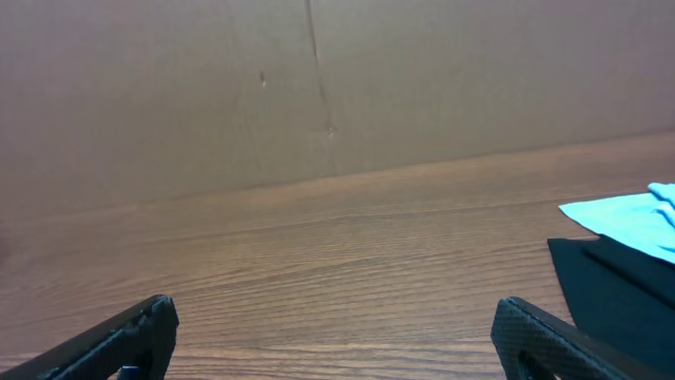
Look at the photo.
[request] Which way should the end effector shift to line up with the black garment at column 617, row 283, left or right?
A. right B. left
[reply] A
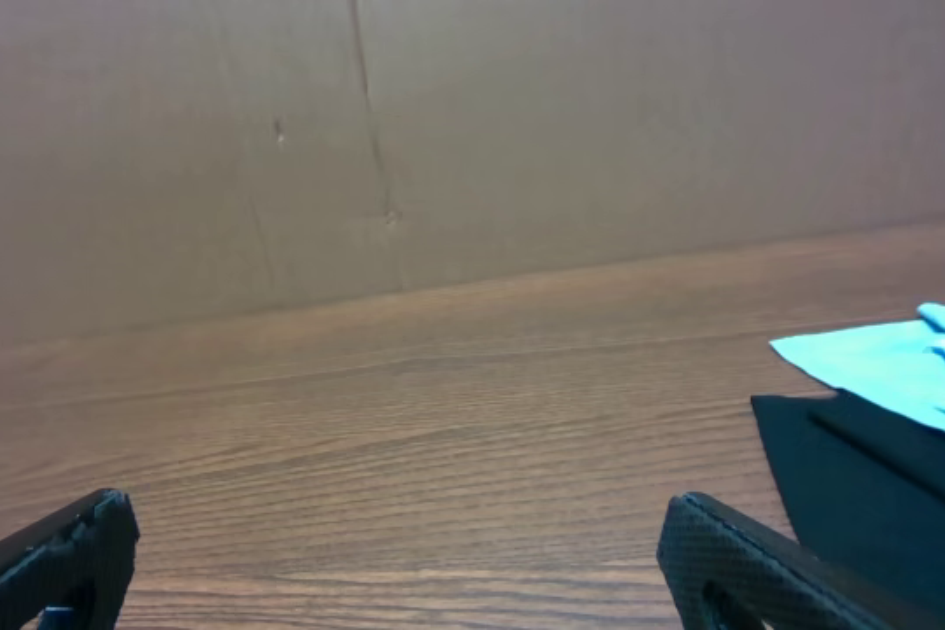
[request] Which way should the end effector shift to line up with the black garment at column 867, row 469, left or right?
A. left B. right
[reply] B
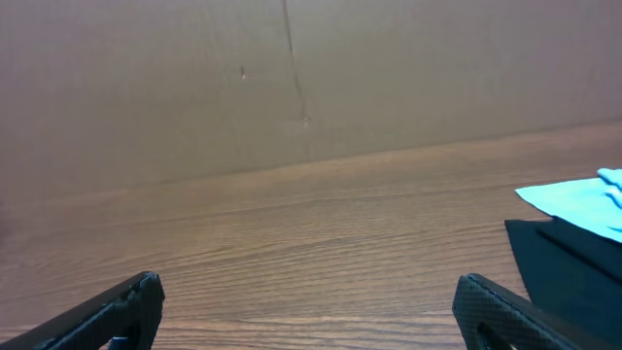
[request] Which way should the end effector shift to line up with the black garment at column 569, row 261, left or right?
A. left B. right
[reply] B
